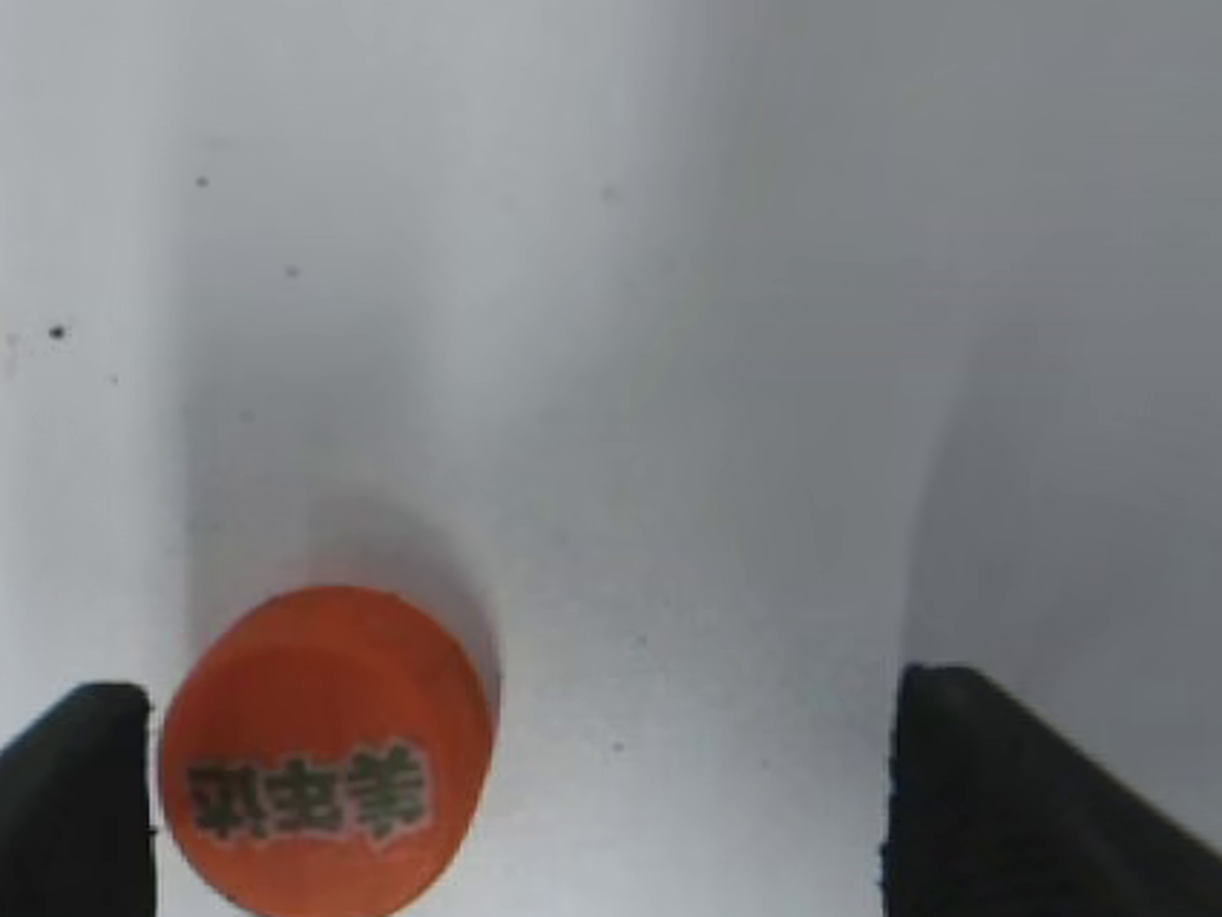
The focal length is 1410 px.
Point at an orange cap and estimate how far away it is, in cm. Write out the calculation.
Pixel: (332, 734)
Opposite edges: (233, 897), (423, 612)
Apparent size = √((423 - 233)² + (897 - 612)²) = 343 px
Actual size ≈ 3.0 cm
Distance from the camera = focal length × actual size / apparent size = 1410 × 3.0 / 343 = 12.3 cm
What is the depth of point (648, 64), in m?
0.11
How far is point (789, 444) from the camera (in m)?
0.12
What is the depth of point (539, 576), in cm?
12.7
